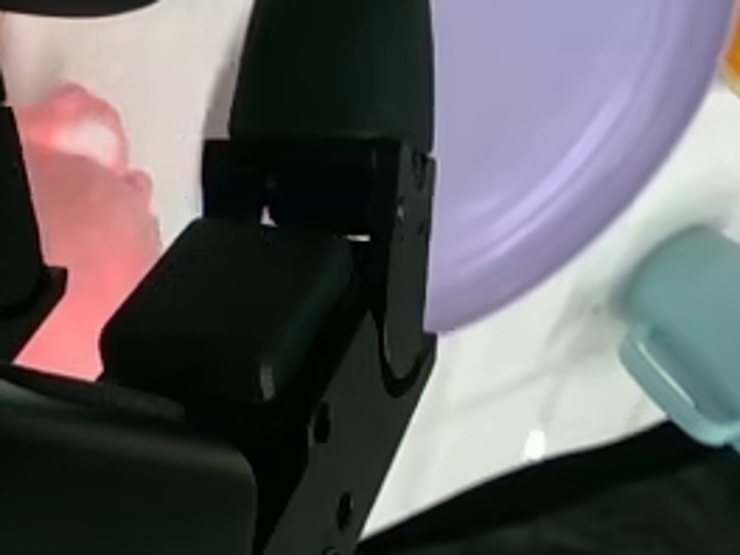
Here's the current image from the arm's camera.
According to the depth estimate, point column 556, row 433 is 0.640 meters from the camera.
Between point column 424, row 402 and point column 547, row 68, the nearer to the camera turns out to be point column 547, row 68.
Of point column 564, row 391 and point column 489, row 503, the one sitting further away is point column 489, row 503.
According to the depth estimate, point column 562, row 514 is 1.015 meters from the camera.
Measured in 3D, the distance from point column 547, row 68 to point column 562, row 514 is 0.687 meters.
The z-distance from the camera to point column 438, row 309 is 0.439 meters.
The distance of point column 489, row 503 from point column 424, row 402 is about 0.492 meters.
